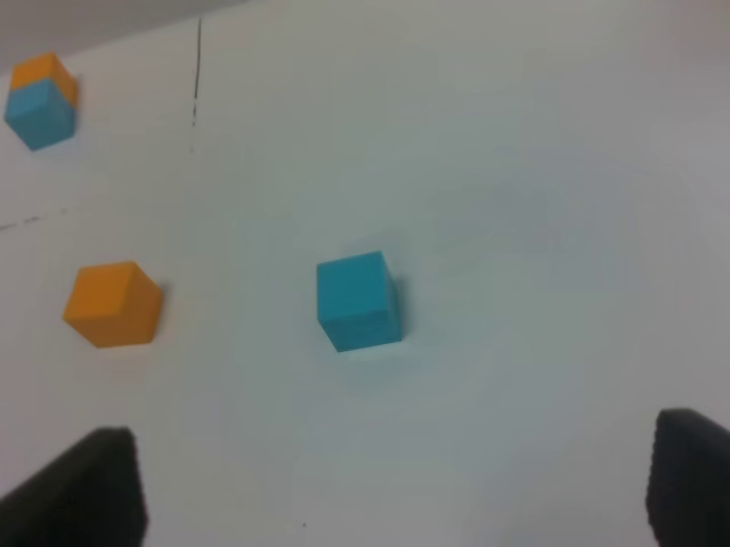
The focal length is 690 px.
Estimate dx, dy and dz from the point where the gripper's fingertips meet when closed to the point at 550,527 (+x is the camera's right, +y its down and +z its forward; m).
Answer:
(0.082, 0.087, 0.203)

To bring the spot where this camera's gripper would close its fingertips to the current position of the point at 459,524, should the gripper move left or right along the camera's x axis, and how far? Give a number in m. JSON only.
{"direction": "right", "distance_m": 0.041}

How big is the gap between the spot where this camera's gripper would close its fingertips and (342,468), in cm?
25.1

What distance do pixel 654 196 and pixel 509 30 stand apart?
7.53 inches

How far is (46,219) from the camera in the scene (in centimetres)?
51.5

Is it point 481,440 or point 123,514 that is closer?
point 123,514

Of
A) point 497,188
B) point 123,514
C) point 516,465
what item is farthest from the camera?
point 497,188

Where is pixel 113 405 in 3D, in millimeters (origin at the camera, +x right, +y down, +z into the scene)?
(-150, 77, 413)

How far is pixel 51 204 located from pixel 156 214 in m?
0.089

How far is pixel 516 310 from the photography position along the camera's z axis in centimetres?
39.0

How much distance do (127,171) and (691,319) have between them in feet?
1.317

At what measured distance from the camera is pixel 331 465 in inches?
14.27

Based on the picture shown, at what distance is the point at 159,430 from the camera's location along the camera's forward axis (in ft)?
1.303

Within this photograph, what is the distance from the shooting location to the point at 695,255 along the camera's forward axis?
0.386 metres

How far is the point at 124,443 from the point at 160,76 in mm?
536

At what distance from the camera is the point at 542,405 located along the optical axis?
0.356 metres

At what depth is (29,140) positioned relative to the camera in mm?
563

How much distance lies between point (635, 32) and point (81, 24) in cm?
46.7

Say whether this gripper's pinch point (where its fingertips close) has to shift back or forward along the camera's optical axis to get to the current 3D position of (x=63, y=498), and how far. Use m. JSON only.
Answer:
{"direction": "back", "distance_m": 0.027}

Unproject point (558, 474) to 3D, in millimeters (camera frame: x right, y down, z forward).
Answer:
(91, 96, 335)

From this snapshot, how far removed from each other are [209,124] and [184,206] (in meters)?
0.083

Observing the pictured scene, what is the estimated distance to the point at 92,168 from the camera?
538 mm

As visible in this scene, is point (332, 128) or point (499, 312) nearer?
point (499, 312)

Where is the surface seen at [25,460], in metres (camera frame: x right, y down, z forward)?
(-0.196, 0.107, 0.402)

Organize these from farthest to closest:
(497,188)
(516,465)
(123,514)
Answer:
1. (497,188)
2. (516,465)
3. (123,514)

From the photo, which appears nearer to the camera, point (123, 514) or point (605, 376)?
point (123, 514)

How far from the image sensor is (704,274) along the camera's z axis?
0.378 meters
